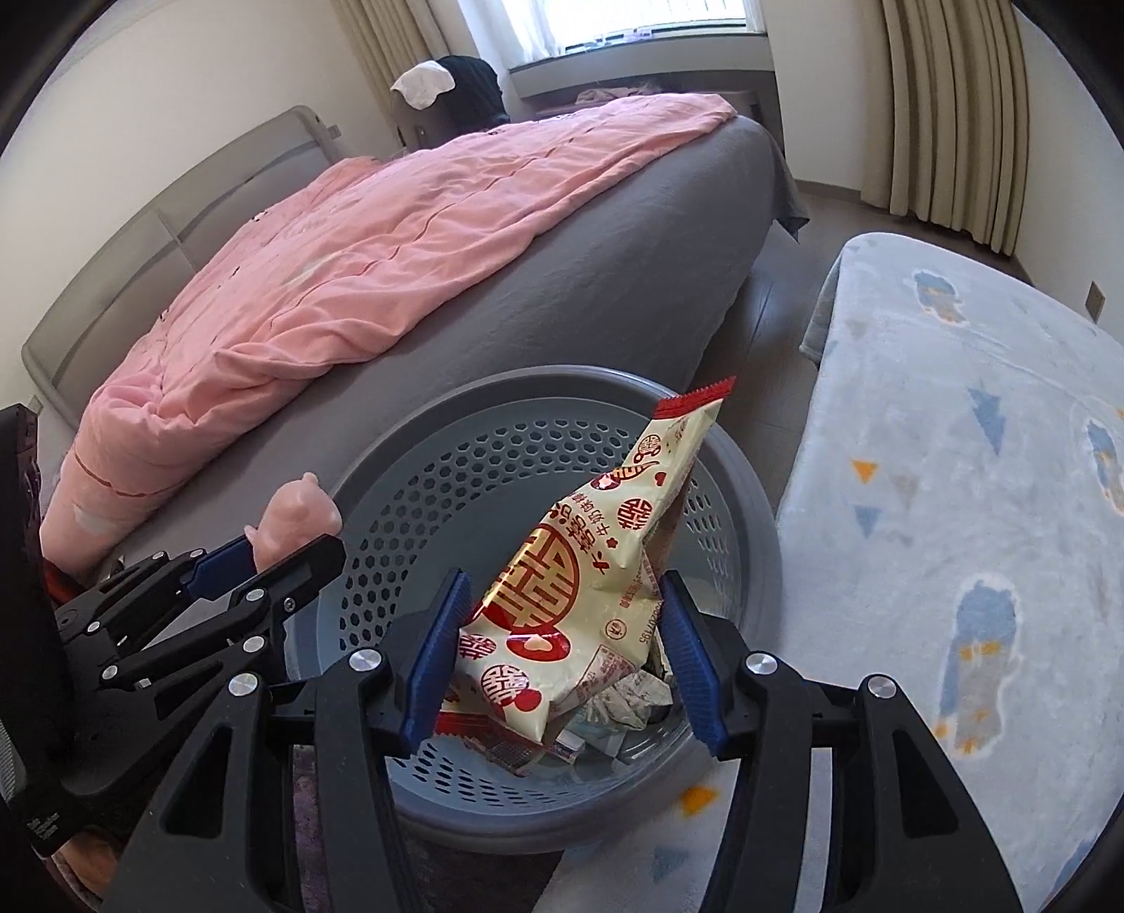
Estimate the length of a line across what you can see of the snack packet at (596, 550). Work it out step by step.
True size: about 3.7 cm
Edge pixels: (547, 513), (656, 596)
Size in pixels = sqrt((656 - 547)^2 + (596 - 513)^2) = 137 px
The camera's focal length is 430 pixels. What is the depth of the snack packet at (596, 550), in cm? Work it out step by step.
Distance from the camera = focal length * true size / size in pixels = 430 * 3.7 / 137 = 11.6 cm
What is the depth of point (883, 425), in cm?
19.4
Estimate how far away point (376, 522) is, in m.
0.28
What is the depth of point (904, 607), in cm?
13.9
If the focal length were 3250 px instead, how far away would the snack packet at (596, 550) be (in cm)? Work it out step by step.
Distance from the camera = focal length * true size / size in pixels = 3250 * 3.7 / 137 = 87.8 cm
